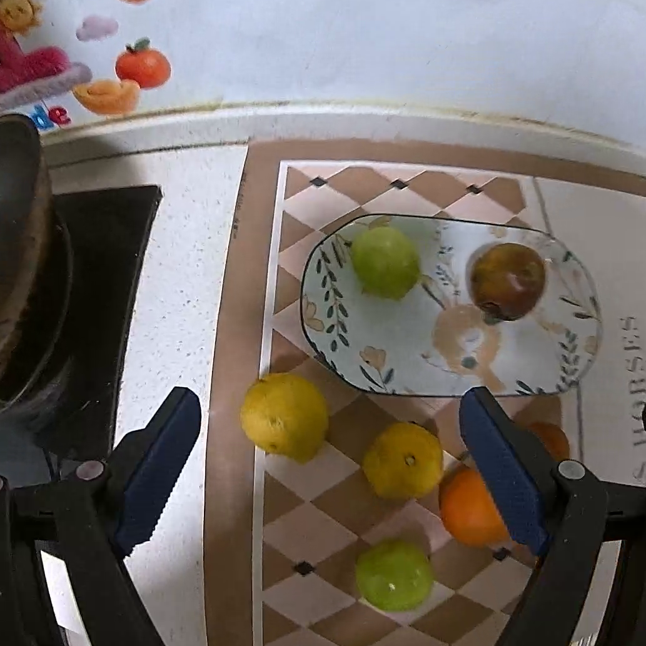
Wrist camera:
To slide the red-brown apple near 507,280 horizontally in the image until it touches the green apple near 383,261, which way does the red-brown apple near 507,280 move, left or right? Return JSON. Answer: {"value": "left"}
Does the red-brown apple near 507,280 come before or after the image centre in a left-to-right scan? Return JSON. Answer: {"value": "after"}
